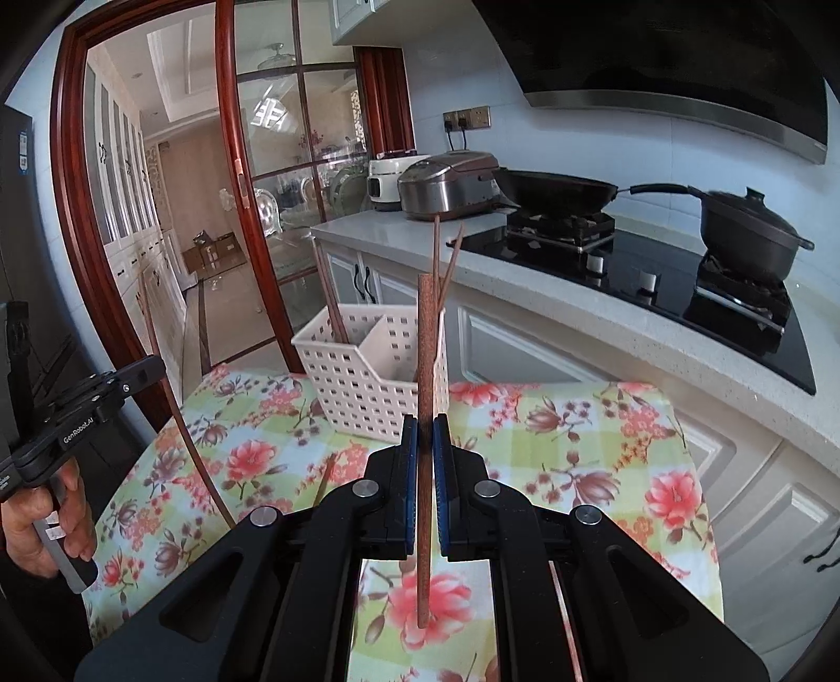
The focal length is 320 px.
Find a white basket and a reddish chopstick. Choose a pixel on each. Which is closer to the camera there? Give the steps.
White basket: pixel (363, 382), depth ~ 32.4 cm
Reddish chopstick: pixel (427, 411), depth ~ 12.7 cm
Comparison: 12.7 < 32.4
Answer: reddish chopstick
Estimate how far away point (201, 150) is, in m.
3.488
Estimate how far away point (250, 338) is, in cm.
221.1
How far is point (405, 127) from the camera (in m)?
1.274
